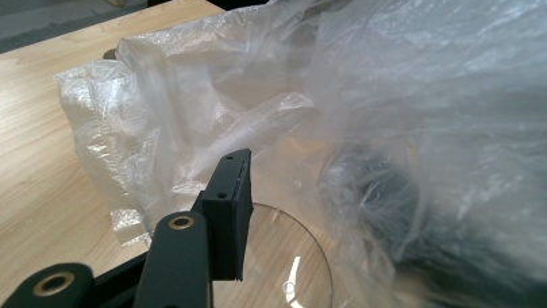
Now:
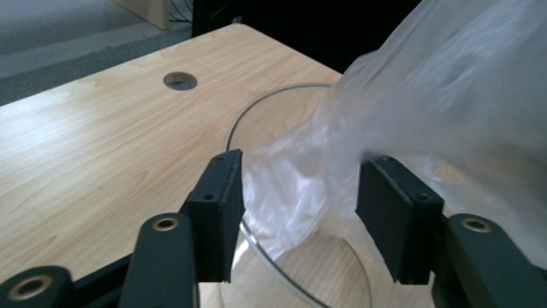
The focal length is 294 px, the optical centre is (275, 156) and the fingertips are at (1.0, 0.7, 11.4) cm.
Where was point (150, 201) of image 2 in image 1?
[85, 196]
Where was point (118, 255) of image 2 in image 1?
[44, 261]
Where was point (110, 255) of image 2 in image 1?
[33, 262]
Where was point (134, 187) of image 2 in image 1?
[65, 180]
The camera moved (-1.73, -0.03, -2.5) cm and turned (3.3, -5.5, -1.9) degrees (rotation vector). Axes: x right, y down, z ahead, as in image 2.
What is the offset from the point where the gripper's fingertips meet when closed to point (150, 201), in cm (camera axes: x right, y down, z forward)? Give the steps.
Match in image 1: (85, 196)
Lens distortion: small
Without the rotation = (85, 196) rotated by (-3.3, 5.5, 1.9) degrees = (120, 205)
Parallax in x = 120 - 150 = -30 px
Pixels from centre = 120 - 275 = -155 px
Depth = (focal length * move right - pixels from centre * move ahead) / parallax = (294 * (-1.73) - (-155) * (-2.5)) / (-30) = (-508.62 - 387.5) / (-30) = -896.12 / (-30) = 29.9 cm
Right of the camera = (x - centre x) * depth / focal length = (150 - 275) * 29.9 / 294 = -12.7 cm
Down from the camera = (y - centre y) * depth / focal length = (201 - 156) * 29.9 / 294 = 4.6 cm
Offset = (right, down, depth) - fingertips = (-12.7, 4.6, 29.9) - (1.0, 0.7, 11.4) = (-13.7, 3.9, 18.5) cm
Would the fingertips close on that exact spot? no
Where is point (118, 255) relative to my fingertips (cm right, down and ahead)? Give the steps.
Match in image 1: (44, 261)
Lens distortion: small
Without the rotation = (44, 261) rotated by (-3.3, 5.5, 1.9) degrees = (79, 266)
Parallax in x = 79 - 118 = -39 px
Pixels from centre = 79 - 275 = -196 px
Depth = (focal length * move right - pixels from centre * move ahead) / parallax = (294 * (-1.73) - (-196) * (-2.5)) / (-39) = (-508.62 - 490) / (-39) = -998.62 / (-39) = 25.6 cm
Right of the camera ≈ -13.8 cm
Down from the camera ≈ 8.7 cm
Offset = (right, down, depth) - fingertips = (-13.8, 8.7, 25.6) - (1.0, 0.7, 11.4) = (-14.8, 8.0, 14.2) cm
Would the fingertips close on that exact spot? no
